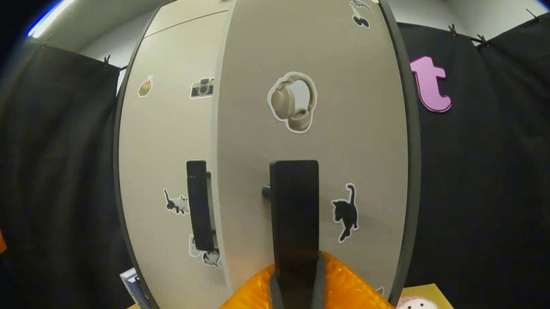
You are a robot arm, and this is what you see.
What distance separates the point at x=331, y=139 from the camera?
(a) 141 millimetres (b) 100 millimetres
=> (a) 141 millimetres
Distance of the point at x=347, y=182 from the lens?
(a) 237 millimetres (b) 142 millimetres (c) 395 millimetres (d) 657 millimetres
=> (b) 142 millimetres
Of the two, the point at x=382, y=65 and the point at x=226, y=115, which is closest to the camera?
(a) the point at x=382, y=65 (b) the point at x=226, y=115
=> (b) the point at x=226, y=115
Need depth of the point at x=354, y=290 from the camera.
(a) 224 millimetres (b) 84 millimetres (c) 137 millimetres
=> (b) 84 millimetres
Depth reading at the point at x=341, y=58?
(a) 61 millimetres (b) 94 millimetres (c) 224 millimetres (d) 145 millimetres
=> (d) 145 millimetres
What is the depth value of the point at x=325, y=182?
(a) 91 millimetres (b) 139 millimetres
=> (b) 139 millimetres
